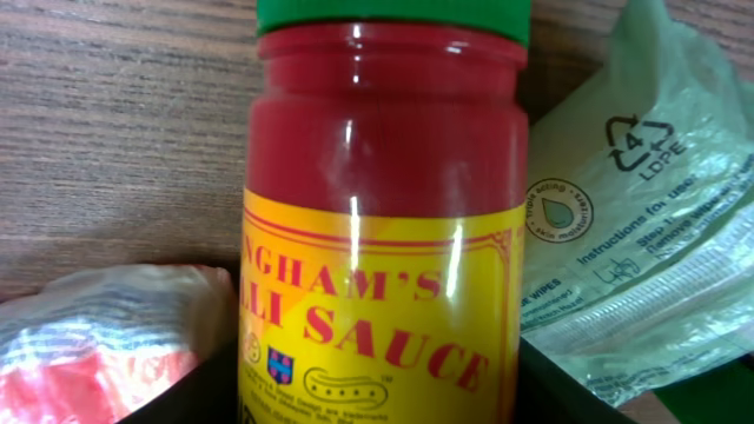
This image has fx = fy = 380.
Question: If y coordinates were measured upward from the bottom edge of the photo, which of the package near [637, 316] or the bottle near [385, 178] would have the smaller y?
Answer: the package

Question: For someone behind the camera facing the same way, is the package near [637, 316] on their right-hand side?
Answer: yes

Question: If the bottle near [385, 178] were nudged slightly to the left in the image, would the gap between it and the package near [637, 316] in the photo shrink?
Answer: no

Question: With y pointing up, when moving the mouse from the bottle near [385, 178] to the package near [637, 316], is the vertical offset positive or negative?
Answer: negative

